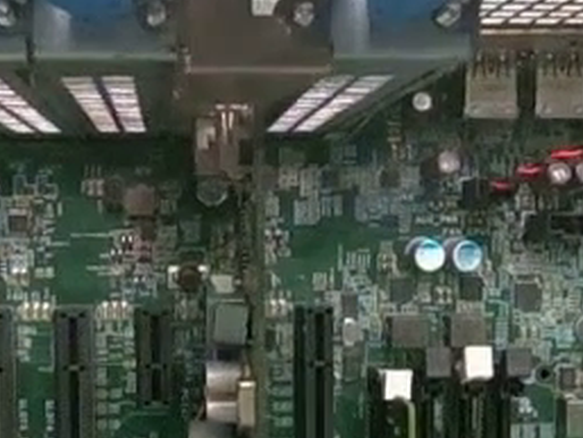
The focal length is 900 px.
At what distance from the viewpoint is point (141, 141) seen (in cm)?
22.8

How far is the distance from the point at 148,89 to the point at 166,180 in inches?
3.13

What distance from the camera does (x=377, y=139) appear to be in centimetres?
23.5

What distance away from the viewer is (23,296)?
223 mm

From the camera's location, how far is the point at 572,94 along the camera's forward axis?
0.741ft

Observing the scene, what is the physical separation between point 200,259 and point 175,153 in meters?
0.03

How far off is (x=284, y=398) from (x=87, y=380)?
51 mm

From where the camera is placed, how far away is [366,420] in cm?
23.4

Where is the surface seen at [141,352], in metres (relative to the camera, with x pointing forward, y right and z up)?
(0.219, -0.037, -0.033)

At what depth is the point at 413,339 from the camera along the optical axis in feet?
0.76

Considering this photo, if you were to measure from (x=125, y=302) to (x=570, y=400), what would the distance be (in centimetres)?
11.8

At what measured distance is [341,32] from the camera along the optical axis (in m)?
0.12

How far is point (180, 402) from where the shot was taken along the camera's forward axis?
22.7cm

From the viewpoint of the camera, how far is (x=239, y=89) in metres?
0.14

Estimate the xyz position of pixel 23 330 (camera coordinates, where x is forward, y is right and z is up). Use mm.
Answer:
(223, -69, -28)

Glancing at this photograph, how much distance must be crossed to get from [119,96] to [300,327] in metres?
0.09

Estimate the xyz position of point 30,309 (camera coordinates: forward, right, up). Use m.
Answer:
(0.223, -0.067, -0.023)

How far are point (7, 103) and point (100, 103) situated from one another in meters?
0.02
